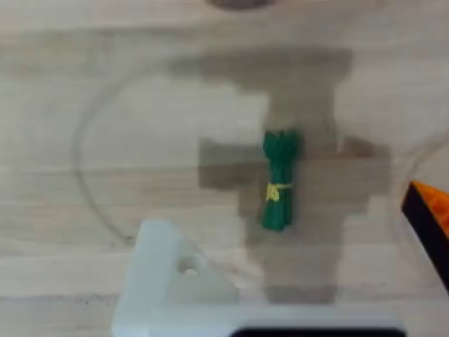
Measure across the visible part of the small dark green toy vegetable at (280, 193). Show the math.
Physical span ~ 9.6 cm
Endpoints: (280, 230), (282, 129)
Span in pixels = sqrt((282 - 280)**2 + (230 - 129)**2) = 101 px
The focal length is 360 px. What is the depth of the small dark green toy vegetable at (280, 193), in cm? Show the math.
Distance = focal length * physical span / span in pixels = 360 * 9.6 / 101 = 34.2 cm
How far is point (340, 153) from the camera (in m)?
0.352
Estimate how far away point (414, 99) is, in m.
0.341
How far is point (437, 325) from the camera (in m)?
0.386
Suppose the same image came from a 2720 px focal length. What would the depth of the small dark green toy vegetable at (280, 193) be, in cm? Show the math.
Distance = focal length * physical span / span in pixels = 2720 * 9.6 / 101 = 258.5 cm
